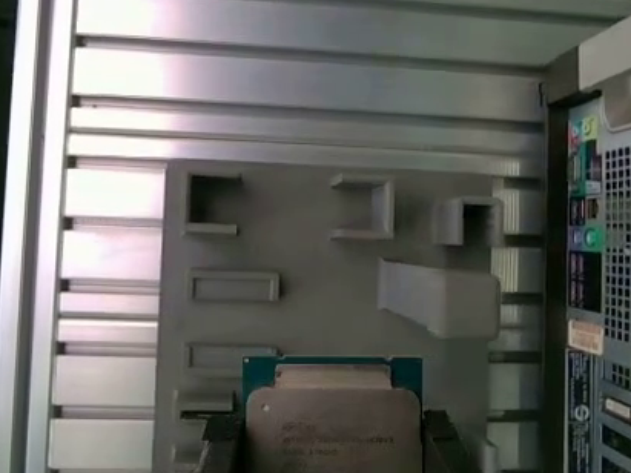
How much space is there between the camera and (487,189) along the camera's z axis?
0.418 metres

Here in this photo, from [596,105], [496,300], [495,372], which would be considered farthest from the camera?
[495,372]

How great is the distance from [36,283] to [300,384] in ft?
0.953

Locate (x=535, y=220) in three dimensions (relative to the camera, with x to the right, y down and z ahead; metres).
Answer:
(0.152, -0.012, 0.428)

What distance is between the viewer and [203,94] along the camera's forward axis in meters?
0.398

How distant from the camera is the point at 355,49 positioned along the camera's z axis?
0.411 meters

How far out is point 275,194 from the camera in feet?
1.305

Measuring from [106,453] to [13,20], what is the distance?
3.566 ft

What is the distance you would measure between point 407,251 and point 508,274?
0.075 meters

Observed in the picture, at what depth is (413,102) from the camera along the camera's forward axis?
0.416m

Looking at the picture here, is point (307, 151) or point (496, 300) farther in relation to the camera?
point (307, 151)

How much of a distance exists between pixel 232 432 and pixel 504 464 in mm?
335

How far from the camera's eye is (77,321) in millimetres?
389

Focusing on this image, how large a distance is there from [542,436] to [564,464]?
21 mm

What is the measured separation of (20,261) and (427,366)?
27.2 cm

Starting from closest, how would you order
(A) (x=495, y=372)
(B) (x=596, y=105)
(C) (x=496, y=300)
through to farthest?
(C) (x=496, y=300) → (B) (x=596, y=105) → (A) (x=495, y=372)

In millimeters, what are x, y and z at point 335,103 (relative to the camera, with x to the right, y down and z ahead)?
(13, -90, 409)

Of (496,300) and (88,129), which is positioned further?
(88,129)

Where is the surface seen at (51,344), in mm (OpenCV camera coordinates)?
(-169, 69, 387)

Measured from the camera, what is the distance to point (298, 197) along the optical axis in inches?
15.73

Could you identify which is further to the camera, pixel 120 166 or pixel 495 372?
pixel 495 372

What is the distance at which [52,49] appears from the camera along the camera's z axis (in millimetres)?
385

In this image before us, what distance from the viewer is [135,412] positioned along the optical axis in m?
0.393
